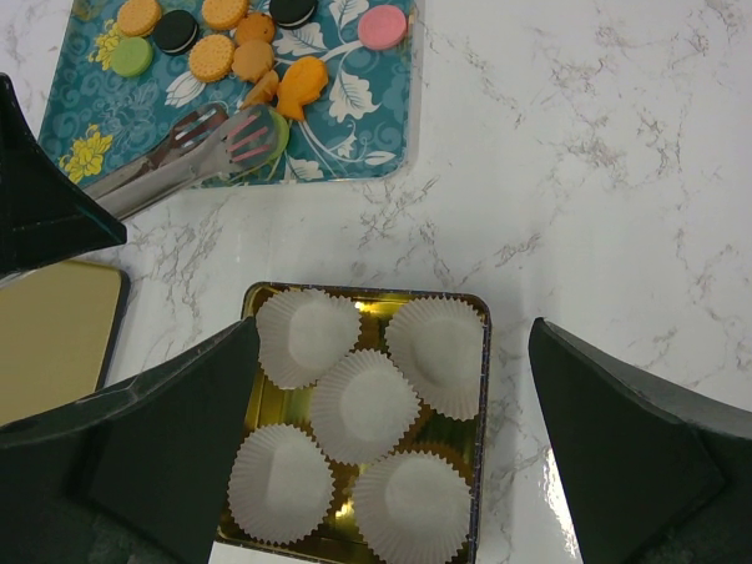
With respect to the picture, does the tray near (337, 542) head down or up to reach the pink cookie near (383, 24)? up
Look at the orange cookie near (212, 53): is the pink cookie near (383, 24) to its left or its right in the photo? right
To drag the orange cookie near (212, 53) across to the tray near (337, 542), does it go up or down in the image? down
